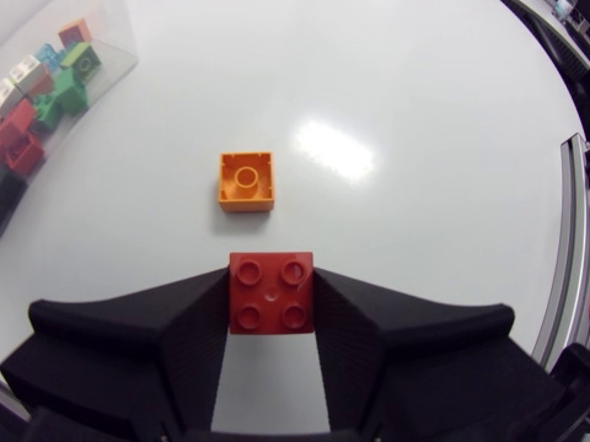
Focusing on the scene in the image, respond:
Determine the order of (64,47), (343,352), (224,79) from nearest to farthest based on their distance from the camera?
(343,352)
(64,47)
(224,79)

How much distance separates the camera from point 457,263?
18.0 centimetres

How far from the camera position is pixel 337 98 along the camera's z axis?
0.21 metres

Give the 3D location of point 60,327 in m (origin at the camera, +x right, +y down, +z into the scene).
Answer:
(-0.041, 0.021, 0.034)

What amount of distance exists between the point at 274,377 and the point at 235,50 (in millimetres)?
258

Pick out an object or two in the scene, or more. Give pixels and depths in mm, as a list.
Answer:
- red duplo brick [272,292]: 100 mm
- container [110,28]: 143 mm
- orange brick [246,181]: 165 mm

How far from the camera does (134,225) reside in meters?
0.16

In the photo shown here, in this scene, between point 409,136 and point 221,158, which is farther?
point 409,136

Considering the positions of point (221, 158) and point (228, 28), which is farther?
point (228, 28)

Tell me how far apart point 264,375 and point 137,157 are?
0.17m

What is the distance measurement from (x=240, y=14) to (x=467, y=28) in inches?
12.89

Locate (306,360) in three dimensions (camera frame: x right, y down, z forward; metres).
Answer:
(0.008, 0.084, 0.153)

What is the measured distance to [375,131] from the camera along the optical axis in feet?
0.66

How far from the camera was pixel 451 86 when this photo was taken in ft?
0.75

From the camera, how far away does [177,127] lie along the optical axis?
0.19m

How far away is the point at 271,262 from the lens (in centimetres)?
10.2

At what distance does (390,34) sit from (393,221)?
21.2 centimetres

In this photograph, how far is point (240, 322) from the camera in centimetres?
9.6
